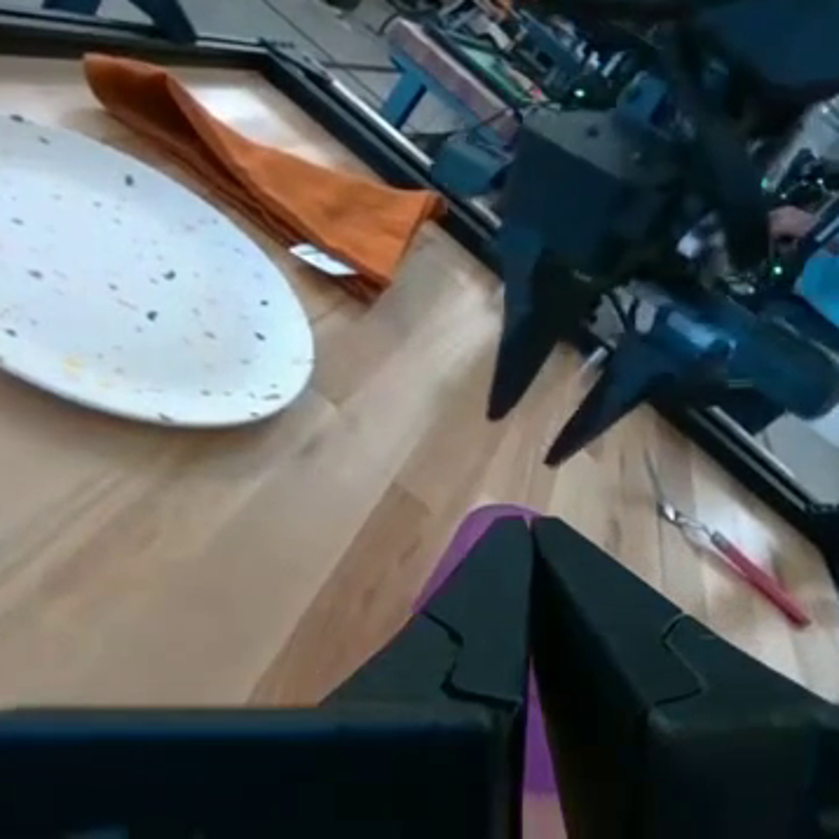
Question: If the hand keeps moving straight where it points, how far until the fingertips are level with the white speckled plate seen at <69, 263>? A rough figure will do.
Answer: 23 centimeters

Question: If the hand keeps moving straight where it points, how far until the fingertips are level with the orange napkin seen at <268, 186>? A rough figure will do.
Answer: 41 centimeters

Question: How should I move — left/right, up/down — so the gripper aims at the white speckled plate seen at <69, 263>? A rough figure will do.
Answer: 19 centimeters to the left, then 1 centimeter up

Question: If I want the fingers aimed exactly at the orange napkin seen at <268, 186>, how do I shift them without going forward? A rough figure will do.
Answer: 14 centimeters to the left, then 3 centimeters up

